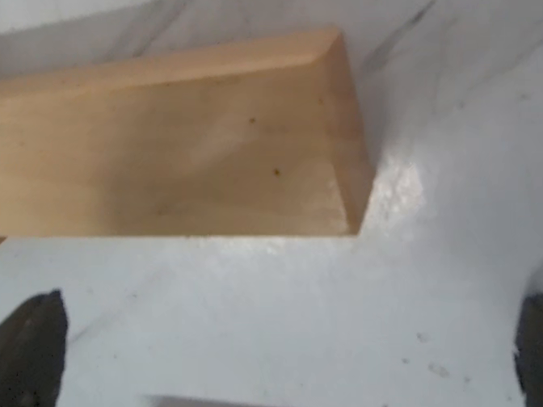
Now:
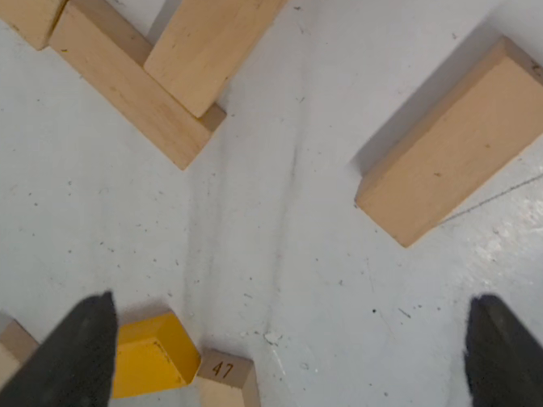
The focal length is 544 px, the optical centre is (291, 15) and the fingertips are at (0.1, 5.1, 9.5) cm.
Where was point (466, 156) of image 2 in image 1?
out of view
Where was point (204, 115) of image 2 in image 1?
out of view
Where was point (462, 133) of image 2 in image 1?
out of view
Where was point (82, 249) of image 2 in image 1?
out of view
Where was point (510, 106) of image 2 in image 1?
out of view
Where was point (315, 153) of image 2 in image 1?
[108, 351]
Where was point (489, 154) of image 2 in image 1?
out of view
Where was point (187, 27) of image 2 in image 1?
[28, 134]
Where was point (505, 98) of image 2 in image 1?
out of view
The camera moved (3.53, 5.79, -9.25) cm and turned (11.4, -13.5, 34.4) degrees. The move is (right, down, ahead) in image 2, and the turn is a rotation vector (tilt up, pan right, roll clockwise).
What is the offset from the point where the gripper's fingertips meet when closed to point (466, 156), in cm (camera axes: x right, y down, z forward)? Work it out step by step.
Match in image 1: out of view, so can't triangulate
Estimated depth ≈ 17.5 cm
Right of the camera ≈ 5.6 cm
Down from the camera ≈ 4.2 cm
Offset = (right, down, depth) - fingertips = (5.6, 4.2, 17.5) - (0.1, 5.1, 9.5) = (5.5, -0.9, 8.0) cm
Between the fingers? no
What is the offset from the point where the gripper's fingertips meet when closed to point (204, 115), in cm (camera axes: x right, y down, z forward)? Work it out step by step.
Match in image 1: out of view, so can't triangulate
Estimated depth ≈ 21.3 cm
Right of the camera ≈ -3.4 cm
Down from the camera ≈ 3.7 cm
Offset = (right, down, depth) - fingertips = (-3.4, 3.7, 21.3) - (0.1, 5.1, 9.5) = (-3.5, -1.4, 11.8) cm
Between the fingers? no
